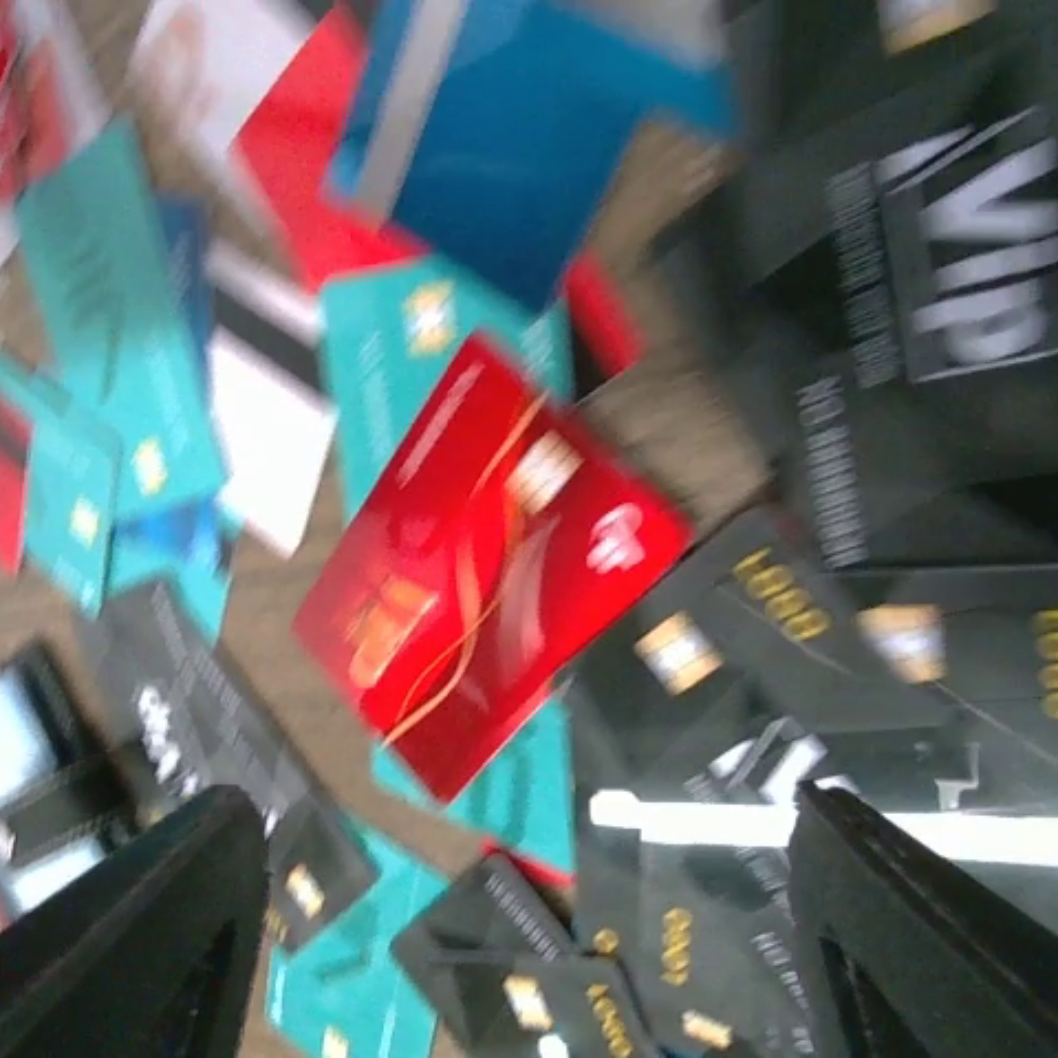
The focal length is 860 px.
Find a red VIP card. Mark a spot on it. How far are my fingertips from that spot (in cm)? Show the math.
Where the fingertips would meet: pixel (527, 839), depth ≈ 9.5 cm
Red VIP card: pixel (501, 541), depth ≈ 15.8 cm
Forward = object depth - fingertip depth = 15.8 - 9.5 = 6.3 cm
Right of the fingertips ≈ -0.4 cm
Down from the fingertips ≈ -3.2 cm
Distance = √(forward² + right² + down²) = √(6.3² + (-0.4)² + (-3.2)²) = 7.1 cm
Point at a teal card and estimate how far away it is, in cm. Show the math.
Position in the image: (89, 221)
Opposite edges: (69, 161), (169, 508)
Apparent span = √((169 - 69)² + (508 - 161)²) = 361 px
Actual span ≈ 8.6 cm
Distance = focal length × actual span / apparent span = 860 × 8.6 / 361 = 20.5 cm
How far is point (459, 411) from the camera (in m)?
0.158
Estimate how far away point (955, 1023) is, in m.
0.064
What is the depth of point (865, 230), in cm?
11.6
